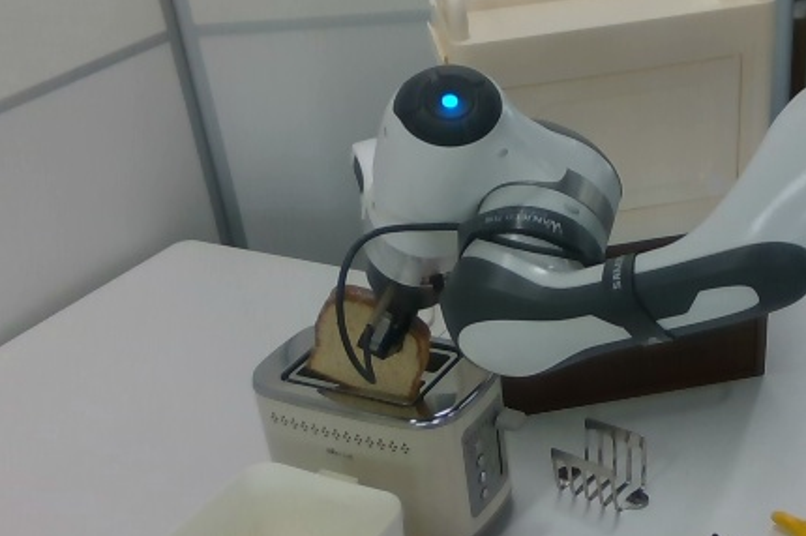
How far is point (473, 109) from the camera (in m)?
0.747
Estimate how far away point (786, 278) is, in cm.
66.9
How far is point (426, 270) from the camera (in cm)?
86.9
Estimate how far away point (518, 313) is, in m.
0.737
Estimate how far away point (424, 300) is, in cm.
93.1
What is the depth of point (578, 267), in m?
0.764
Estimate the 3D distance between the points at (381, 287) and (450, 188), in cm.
17.8
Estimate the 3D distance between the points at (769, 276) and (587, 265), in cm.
14.5
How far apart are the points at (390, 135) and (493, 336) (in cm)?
15.0
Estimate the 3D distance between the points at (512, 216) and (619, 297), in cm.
10.8
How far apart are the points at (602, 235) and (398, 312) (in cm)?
22.8
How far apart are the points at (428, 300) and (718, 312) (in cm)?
30.6
